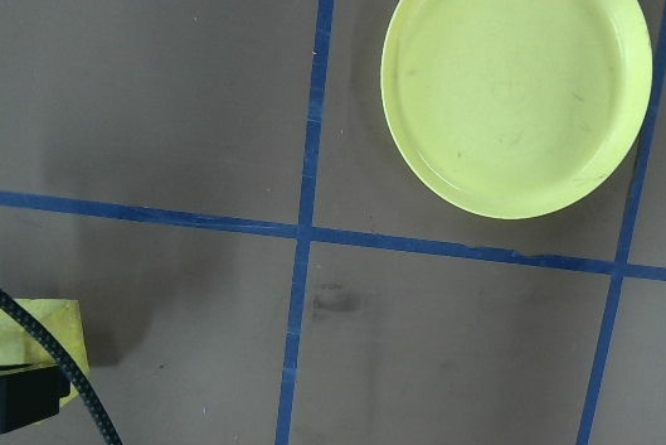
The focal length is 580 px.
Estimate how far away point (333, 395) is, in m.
0.442
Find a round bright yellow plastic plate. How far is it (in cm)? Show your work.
Pixel: (516, 97)
Edges: (384, 108), (645, 108)
Span in pixels = 645 - 384 = 261 px
True span ~ 17.9 cm
Distance from the camera = focal length * true span / span in pixels = 580 * 17.9 / 261 = 39.8 cm
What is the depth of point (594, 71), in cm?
40.2
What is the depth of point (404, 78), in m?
0.391
